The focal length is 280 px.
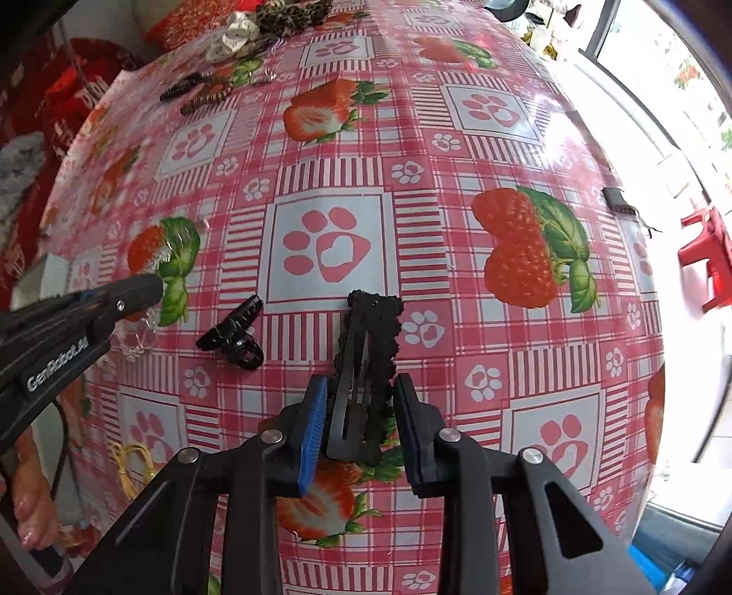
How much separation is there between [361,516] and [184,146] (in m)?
0.310

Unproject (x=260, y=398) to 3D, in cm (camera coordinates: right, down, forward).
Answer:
(-5.1, 4.5, 13.6)

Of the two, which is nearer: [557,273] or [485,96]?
[557,273]

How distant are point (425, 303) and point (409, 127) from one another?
12.6cm

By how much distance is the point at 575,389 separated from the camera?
0.394 feet

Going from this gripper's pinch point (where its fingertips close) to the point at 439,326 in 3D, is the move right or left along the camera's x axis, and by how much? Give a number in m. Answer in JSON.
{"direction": "right", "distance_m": 0.038}

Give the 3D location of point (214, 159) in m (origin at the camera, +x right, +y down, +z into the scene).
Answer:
(-0.113, -0.120, 0.176)

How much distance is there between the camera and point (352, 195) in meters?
0.154

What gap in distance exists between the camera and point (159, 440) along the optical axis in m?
0.137

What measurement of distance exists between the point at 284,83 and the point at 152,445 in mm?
314

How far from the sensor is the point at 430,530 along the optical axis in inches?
4.45

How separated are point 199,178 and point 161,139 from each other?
0.115 metres

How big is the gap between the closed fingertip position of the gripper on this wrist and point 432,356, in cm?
3.8

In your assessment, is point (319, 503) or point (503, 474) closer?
point (503, 474)

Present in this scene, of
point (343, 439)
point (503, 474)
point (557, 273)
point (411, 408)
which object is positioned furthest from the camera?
point (557, 273)

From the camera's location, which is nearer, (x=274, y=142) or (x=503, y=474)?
(x=503, y=474)

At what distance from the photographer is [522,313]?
5.19 inches

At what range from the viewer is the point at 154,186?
0.180 metres

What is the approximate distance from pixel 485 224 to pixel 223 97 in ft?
0.872

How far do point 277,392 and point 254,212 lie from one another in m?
0.108

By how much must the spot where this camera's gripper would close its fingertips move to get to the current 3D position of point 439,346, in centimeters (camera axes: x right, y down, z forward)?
(3.8, -2.0, 0.3)

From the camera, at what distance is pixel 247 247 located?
0.155 m

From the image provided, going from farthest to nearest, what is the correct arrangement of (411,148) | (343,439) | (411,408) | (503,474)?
(411,148) > (343,439) > (411,408) > (503,474)

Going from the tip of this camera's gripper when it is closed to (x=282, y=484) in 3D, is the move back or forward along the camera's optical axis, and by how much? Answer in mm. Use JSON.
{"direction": "back", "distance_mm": 65}

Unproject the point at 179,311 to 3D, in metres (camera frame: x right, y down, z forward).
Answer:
(-0.112, -0.001, 0.152)

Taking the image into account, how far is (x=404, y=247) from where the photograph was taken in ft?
0.476

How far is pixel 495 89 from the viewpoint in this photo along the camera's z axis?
0.169 metres
